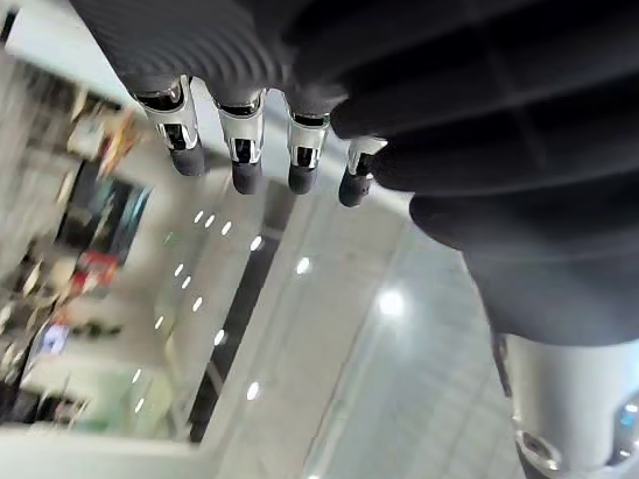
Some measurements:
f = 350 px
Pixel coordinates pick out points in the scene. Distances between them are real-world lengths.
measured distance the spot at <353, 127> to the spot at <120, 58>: 0.05 metres.
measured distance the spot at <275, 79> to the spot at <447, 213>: 0.05 metres.
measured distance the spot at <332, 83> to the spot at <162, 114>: 0.09 metres.
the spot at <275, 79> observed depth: 0.07 metres.
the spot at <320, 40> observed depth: 0.05 metres.
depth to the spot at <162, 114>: 0.13 metres.
